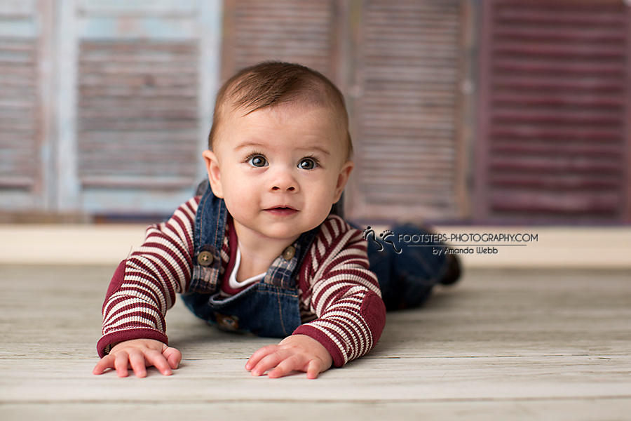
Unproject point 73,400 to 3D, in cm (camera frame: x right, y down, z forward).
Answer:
(-25, 19, 51)

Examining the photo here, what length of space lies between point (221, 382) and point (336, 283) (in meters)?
0.21

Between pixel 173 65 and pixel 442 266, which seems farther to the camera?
pixel 173 65

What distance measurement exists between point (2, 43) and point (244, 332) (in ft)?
6.29

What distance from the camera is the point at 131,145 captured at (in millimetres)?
2102

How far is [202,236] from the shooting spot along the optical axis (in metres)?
0.73

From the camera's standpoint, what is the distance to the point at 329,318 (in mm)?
643

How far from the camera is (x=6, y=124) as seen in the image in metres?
2.06

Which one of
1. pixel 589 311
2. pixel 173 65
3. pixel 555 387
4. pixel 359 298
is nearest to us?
pixel 555 387

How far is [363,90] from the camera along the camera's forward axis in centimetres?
217

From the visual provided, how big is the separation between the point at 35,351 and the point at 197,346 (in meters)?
0.22

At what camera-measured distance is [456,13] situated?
215 cm

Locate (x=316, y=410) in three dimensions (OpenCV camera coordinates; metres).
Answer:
(0.00, 0.20, 0.49)

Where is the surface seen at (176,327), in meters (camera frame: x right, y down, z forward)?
(-0.24, 0.20, 0.87)

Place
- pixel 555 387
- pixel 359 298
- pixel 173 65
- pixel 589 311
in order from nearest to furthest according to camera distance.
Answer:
pixel 555 387, pixel 359 298, pixel 589 311, pixel 173 65

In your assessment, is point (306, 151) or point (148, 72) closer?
point (306, 151)

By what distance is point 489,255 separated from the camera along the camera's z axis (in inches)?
77.4

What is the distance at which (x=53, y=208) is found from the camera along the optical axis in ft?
6.73

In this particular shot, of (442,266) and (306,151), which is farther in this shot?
(442,266)

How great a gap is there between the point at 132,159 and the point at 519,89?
66.3 inches

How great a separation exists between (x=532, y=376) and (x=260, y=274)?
1.27ft

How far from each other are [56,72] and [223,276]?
175 cm

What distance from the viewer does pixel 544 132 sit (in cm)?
215
